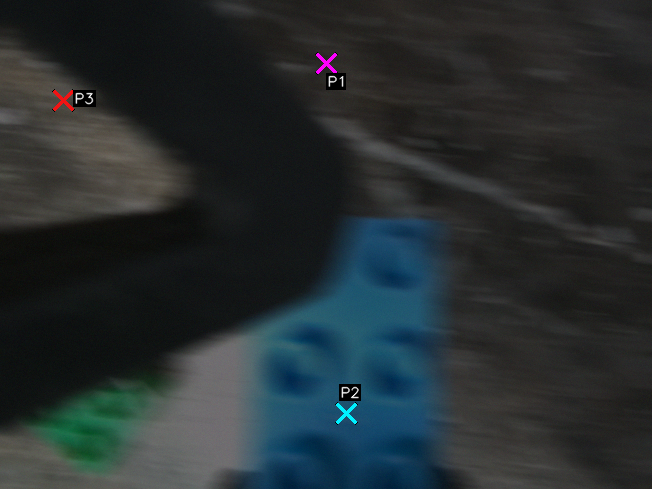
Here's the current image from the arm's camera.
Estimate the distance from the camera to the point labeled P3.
19.5 cm.

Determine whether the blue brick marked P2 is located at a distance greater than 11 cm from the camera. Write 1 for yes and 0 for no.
0

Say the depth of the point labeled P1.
18.7 cm.

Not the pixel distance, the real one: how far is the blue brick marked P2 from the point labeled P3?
17.7 cm.

